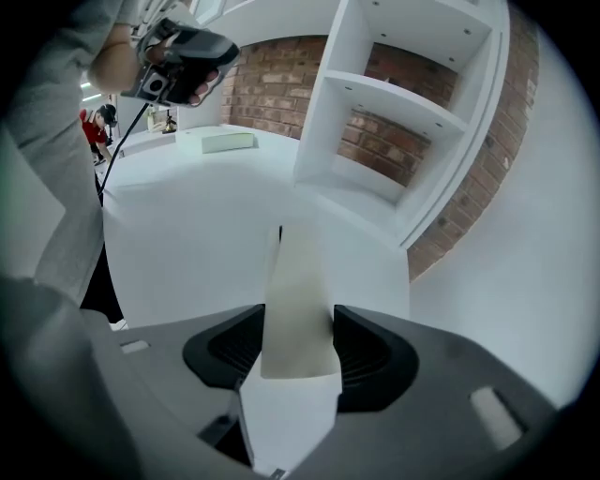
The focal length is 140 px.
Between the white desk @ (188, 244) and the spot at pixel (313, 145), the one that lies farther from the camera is the spot at pixel (313, 145).
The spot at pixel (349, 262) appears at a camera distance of 0.198 metres.
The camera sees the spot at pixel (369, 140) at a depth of 0.423 metres.
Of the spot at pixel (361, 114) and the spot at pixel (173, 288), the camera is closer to the spot at pixel (173, 288).
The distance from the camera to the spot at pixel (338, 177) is 0.445 metres.
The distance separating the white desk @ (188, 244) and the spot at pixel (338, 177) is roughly 0.452 metres.
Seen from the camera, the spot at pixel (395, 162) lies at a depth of 0.418 metres.
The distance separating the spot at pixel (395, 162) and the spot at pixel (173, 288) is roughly 0.653 metres.
